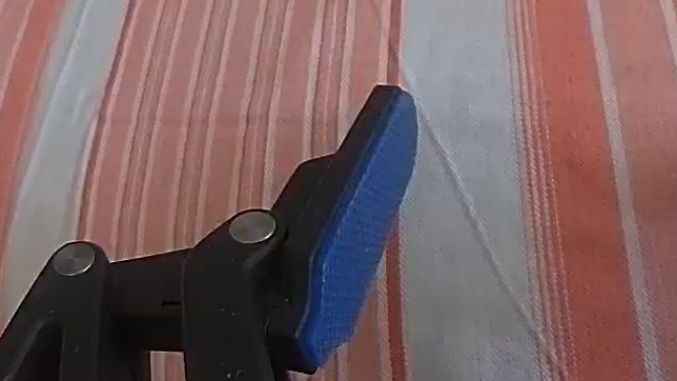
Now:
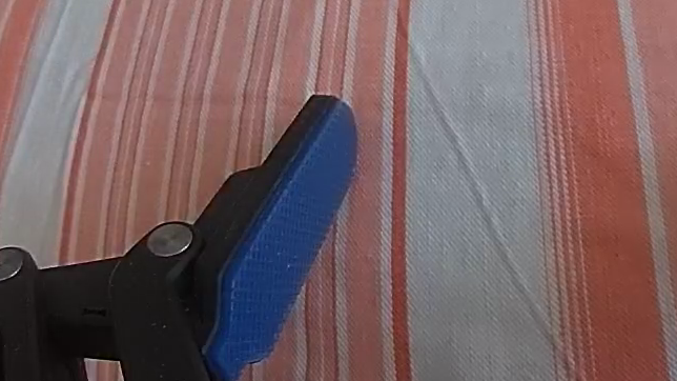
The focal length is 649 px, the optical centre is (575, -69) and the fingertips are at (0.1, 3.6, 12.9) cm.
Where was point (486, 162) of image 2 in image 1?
[472, 175]
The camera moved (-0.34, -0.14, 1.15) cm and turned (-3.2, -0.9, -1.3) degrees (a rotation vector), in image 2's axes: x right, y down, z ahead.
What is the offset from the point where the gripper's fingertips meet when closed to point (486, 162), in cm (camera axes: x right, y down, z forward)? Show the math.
Match in image 1: (472, 175)
Lens distortion: too large to triangulate
Depth: about 11.4 cm
Right of the camera: about -1.7 cm
Down from the camera: about 4.3 cm
Offset = (right, down, depth) - fingertips = (-1.7, 4.3, 11.4) - (0.1, 3.6, 12.9) = (-1.8, 0.7, -1.5) cm
Between the fingers? yes
